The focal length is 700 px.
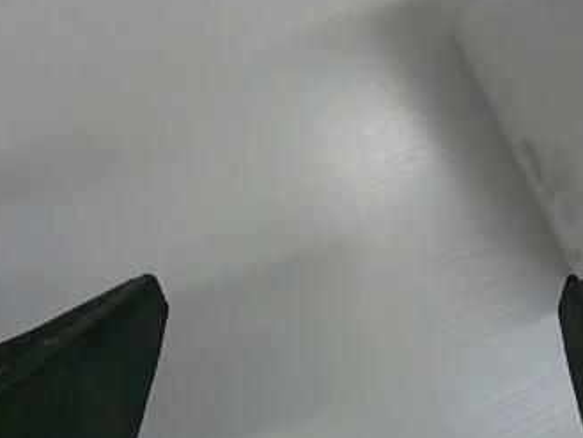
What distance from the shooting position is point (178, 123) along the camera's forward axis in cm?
29.2

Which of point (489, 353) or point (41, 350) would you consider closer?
point (41, 350)

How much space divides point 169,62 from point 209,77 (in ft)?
0.06

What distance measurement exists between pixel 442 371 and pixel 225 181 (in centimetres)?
12.6

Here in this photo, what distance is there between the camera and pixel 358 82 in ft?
0.97

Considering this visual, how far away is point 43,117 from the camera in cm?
28.9

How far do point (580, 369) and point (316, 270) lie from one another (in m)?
0.18

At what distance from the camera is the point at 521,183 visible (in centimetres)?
30.2

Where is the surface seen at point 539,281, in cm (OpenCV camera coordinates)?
(11.3, 2.8, 30.5)

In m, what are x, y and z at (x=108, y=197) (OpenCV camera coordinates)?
(-0.072, -0.009, 0.293)

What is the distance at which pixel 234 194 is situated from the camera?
0.969 feet

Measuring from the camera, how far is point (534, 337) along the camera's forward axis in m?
0.31

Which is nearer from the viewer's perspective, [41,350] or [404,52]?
[41,350]

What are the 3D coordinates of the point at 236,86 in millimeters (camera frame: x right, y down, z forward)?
(-22, -55, 292)

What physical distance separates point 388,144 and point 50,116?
0.14 m

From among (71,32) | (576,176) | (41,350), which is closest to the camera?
(41,350)

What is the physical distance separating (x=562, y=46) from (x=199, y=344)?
0.611ft

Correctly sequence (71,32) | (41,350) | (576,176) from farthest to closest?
(71,32) → (576,176) → (41,350)

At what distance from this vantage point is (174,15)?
11.38 inches

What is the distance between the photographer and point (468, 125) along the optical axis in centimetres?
29.9

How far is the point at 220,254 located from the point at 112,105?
0.07 m

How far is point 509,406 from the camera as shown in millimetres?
309

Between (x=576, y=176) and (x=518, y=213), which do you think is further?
(x=518, y=213)
